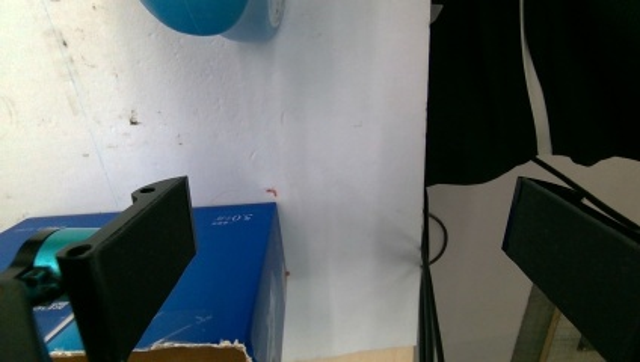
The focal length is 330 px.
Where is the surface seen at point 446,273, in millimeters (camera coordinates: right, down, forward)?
(437, 323, 1137)

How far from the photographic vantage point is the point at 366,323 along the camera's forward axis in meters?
0.378

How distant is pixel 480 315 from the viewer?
1209 mm

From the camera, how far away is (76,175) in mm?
301

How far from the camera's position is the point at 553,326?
1210 mm

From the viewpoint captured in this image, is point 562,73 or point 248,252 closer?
point 248,252

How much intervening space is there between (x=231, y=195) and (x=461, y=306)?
1.152 meters

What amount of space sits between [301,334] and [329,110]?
0.260 metres

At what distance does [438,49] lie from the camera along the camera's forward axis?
1.235 ft

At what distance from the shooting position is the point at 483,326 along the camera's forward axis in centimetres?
122.8

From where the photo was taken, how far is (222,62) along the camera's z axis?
26.9 cm

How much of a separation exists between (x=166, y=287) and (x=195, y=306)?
0.398 ft

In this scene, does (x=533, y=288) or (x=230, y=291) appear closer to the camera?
(x=230, y=291)

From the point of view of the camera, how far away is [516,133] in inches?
15.37

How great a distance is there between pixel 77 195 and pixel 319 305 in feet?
0.878

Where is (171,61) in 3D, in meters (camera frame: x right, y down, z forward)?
(-0.122, -0.099, 0.267)

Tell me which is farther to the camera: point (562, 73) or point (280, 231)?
point (562, 73)
